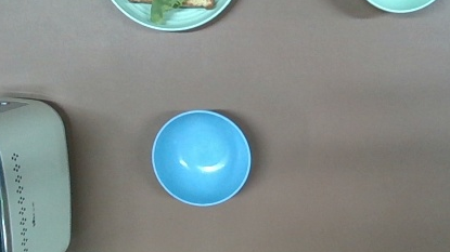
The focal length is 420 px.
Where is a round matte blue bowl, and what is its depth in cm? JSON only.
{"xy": [200, 157], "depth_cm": 62.4}
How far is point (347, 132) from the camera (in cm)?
61.6
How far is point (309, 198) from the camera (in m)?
0.637
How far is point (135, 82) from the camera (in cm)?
60.8
